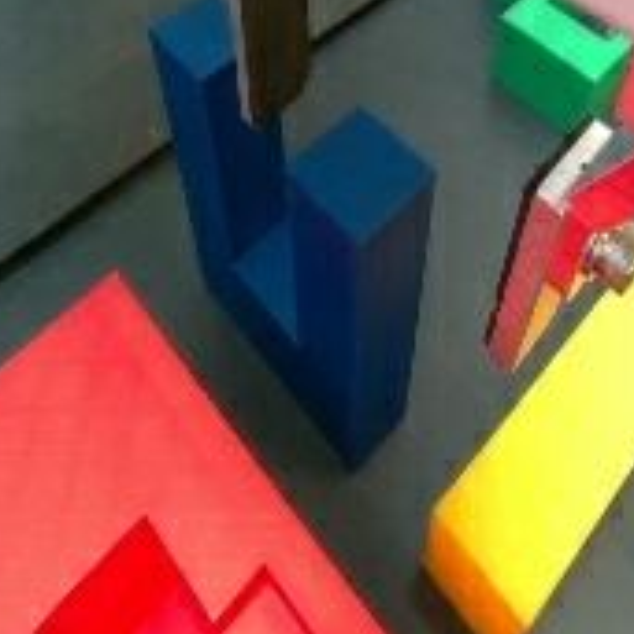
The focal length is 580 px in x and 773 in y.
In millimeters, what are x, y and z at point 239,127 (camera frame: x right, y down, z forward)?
(-26, -49, 200)

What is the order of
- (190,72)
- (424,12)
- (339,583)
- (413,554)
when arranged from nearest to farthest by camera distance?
1. (339,583)
2. (190,72)
3. (413,554)
4. (424,12)

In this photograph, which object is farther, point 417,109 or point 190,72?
point 417,109

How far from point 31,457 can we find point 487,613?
5.64 inches

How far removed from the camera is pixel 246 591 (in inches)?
6.16

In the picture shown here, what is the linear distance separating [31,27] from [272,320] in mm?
161

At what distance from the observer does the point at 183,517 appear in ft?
0.538

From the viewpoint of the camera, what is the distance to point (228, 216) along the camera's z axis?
21.7 cm

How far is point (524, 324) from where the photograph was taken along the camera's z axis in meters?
0.121

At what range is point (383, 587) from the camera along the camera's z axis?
206 millimetres

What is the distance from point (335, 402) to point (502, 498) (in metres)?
0.062

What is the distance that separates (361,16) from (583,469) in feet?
0.882

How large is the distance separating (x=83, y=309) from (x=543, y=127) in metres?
0.248

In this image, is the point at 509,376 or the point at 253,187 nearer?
the point at 253,187

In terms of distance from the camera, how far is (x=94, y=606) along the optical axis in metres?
0.167

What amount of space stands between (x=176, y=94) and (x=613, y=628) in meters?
0.204

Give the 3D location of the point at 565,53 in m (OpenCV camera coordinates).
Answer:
(0.131, -0.104, 0.299)

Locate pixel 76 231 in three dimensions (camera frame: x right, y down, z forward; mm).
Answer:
(-118, -31, 290)

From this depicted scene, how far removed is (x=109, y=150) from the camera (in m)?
0.292

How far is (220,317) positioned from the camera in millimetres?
264

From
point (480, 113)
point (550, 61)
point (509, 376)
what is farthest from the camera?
point (480, 113)

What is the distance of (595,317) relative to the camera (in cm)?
21.3

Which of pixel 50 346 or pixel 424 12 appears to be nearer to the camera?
pixel 50 346
